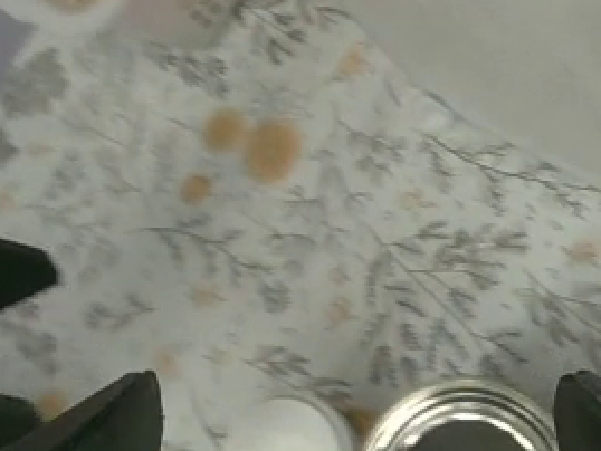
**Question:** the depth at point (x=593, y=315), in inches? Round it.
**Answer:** 15 inches

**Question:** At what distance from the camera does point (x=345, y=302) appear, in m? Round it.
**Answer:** 0.46 meters

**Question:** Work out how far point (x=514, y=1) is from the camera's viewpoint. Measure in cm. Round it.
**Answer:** 23 centimeters

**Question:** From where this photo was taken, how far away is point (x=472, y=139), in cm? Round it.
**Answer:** 44 centimeters

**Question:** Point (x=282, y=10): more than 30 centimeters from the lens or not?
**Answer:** yes

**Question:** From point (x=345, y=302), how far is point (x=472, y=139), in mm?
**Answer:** 106 millimeters

